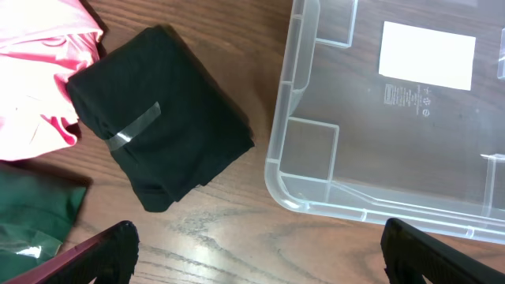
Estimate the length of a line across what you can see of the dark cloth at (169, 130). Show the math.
Physical span ≈ 16.8 cm
Endpoints: (113, 52), (206, 182)
Span in the image = √((206 − 113)² + (182 − 52)²) = 160 px
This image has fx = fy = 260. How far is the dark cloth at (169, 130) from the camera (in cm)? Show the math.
Distance from the camera = focal length × physical span ÷ span in the image = 260 × 16.8 ÷ 160 = 27.3 cm
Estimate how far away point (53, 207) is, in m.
0.258
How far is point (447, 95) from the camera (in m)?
0.329
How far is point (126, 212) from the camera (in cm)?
29.9
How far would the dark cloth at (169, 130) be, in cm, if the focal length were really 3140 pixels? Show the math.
Distance from the camera = focal length × physical span ÷ span in the image = 3140 × 16.8 ÷ 160 = 329.7 cm
